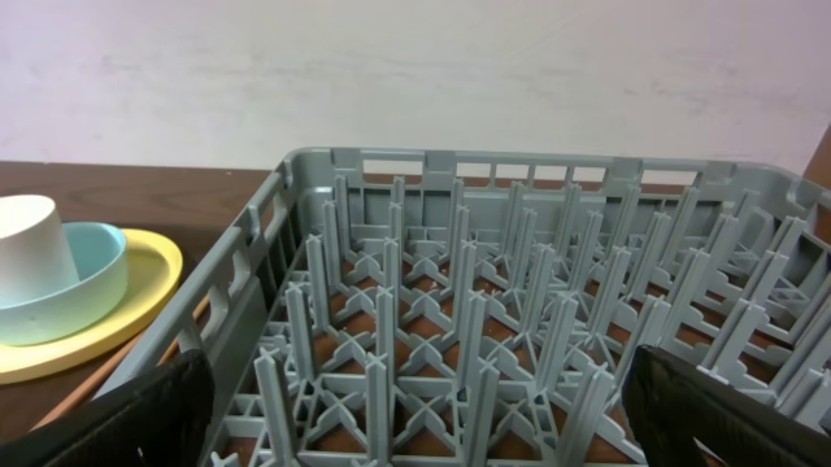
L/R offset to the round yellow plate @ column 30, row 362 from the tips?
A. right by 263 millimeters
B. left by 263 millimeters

B

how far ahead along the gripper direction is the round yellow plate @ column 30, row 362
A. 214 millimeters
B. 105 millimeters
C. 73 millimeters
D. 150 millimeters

D

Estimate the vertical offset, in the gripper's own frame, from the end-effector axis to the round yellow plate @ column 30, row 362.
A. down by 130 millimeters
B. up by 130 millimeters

A

